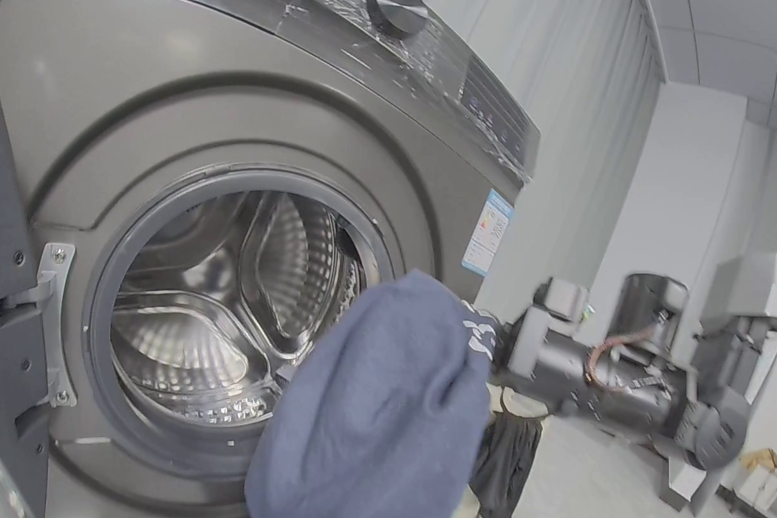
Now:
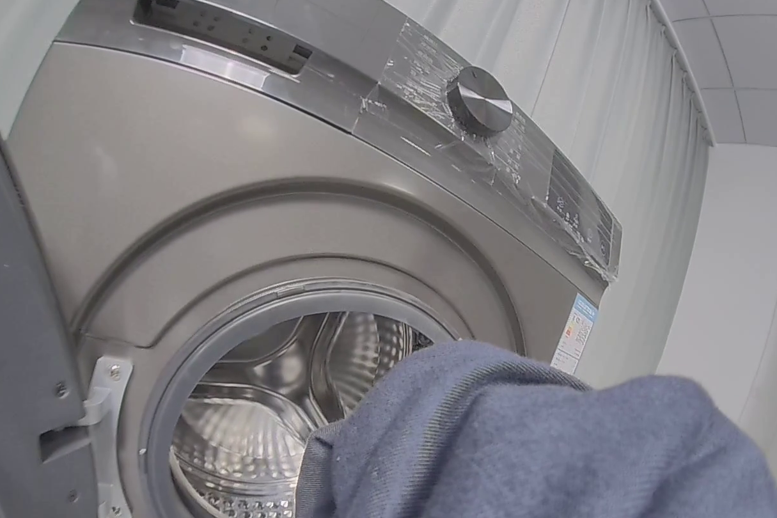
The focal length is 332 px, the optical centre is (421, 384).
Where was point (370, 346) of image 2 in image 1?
[299, 254]
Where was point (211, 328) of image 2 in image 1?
[147, 207]
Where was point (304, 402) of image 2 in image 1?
[236, 307]
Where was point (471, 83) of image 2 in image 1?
out of view
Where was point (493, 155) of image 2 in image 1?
[406, 54]
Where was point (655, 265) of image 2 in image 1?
[592, 190]
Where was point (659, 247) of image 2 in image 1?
[597, 173]
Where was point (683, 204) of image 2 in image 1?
[627, 134]
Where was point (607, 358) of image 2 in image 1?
[540, 277]
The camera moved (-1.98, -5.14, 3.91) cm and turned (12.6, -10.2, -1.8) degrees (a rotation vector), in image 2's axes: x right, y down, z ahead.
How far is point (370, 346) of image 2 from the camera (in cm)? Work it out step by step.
Match in image 1: (299, 254)
Lens distortion: too large to triangulate
Estimated depth ~ 60.7 cm
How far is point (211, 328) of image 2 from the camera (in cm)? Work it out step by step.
Match in image 1: (147, 207)
Lens distortion: too large to triangulate
Estimated depth ~ 19.5 cm
